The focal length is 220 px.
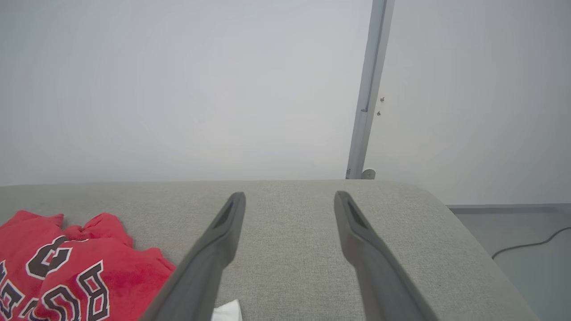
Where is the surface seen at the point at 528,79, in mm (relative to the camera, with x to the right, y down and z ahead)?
(667, -226, 566)

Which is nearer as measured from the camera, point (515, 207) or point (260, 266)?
point (260, 266)

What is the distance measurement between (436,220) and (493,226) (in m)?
0.672

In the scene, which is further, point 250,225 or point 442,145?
point 442,145

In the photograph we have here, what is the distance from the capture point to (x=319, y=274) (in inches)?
10.92

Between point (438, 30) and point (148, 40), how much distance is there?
2.135ft

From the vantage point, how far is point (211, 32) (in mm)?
460

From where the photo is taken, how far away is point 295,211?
0.379 meters

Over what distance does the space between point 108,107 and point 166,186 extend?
0.275 metres

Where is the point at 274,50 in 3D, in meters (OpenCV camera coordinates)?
(-0.023, -0.247, 0.488)

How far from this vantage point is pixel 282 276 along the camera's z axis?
0.902 ft

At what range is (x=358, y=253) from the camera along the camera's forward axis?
78 mm

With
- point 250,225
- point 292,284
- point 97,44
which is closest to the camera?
point 292,284

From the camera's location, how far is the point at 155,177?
0.648 m

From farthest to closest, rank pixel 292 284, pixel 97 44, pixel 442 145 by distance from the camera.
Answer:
pixel 442 145 > pixel 97 44 > pixel 292 284

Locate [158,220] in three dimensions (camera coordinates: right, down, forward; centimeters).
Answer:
(-20.9, 9.7, 36.1)

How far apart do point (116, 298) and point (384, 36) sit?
25.42 inches

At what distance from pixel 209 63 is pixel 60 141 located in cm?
47.5

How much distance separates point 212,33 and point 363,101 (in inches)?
15.66

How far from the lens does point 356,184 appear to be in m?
0.460

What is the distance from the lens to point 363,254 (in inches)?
2.93

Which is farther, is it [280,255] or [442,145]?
[442,145]

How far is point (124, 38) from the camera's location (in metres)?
0.451
